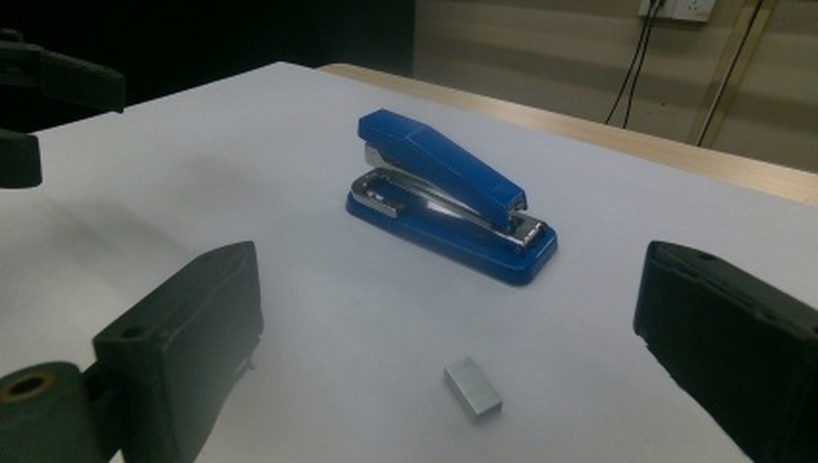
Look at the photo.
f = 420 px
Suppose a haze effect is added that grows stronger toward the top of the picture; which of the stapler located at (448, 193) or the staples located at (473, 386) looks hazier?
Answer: the stapler
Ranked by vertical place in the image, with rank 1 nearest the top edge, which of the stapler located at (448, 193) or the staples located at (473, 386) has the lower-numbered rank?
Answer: the stapler
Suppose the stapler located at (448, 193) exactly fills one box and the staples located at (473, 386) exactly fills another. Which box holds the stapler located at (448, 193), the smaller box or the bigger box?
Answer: the bigger box
